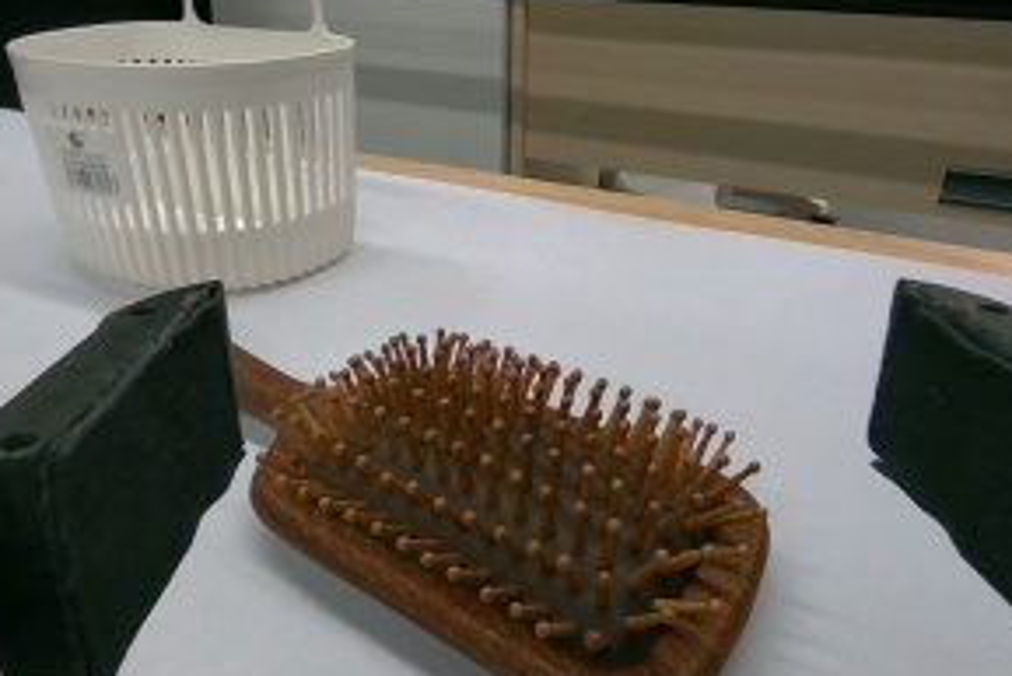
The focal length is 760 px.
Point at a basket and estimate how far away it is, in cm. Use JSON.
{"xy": [187, 113], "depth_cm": 29.6}
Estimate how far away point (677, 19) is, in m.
1.361
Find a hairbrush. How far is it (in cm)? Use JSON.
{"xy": [534, 513], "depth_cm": 16.9}
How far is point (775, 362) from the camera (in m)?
0.284
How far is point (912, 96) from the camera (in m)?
1.248
